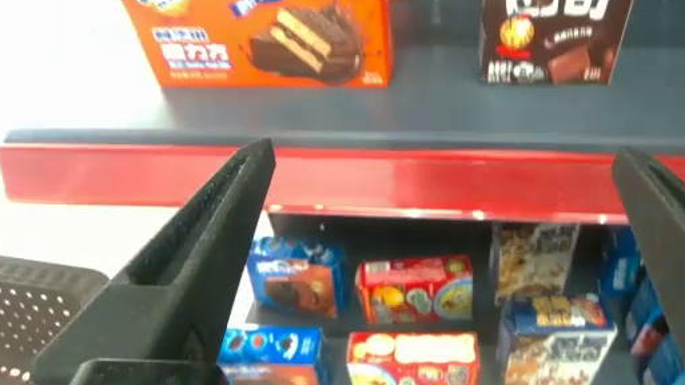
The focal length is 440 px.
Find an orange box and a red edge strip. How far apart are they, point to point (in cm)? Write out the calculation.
Orange box: at (258, 10), depth ≈ 27.6 cm
Red edge strip: at (472, 183), depth ≈ 26.0 cm
Offset in the image plane ≈ 17.2 cm
Depth offset = 27.6 − 26.0 = 1.6 cm
Distance = √(offset in the image plane² + depth offset²) = √(17.2² + 1.6²) = 17.3 cm
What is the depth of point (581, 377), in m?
0.49
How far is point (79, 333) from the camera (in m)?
0.07
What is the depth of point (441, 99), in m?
0.29
